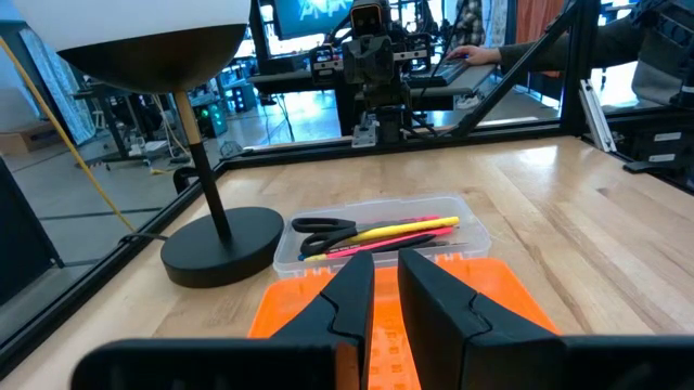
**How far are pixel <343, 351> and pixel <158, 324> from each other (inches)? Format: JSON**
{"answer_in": 14.8}

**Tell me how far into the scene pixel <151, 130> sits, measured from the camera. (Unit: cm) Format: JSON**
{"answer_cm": 382.4}

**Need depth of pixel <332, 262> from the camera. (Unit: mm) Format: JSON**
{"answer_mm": 366}

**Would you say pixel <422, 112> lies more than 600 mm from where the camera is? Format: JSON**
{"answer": true}

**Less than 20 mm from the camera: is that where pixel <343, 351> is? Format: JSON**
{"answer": false}

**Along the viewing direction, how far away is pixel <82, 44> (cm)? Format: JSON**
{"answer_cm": 27.4}

